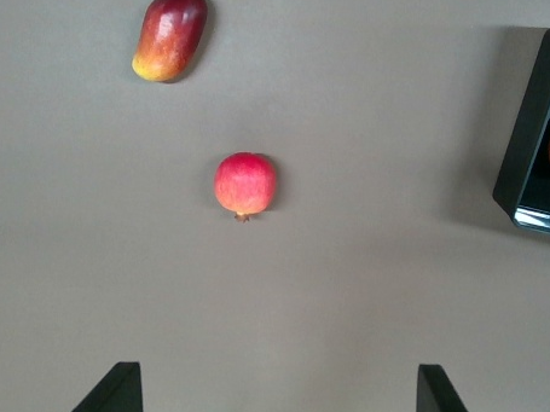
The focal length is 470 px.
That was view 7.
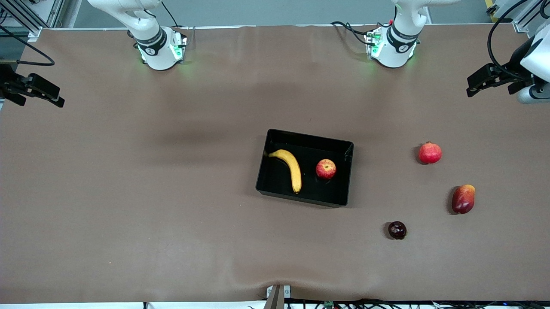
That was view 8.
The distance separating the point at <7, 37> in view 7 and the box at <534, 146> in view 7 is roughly 0.668m.
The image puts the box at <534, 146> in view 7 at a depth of 0.491m.
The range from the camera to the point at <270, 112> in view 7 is 0.613m.
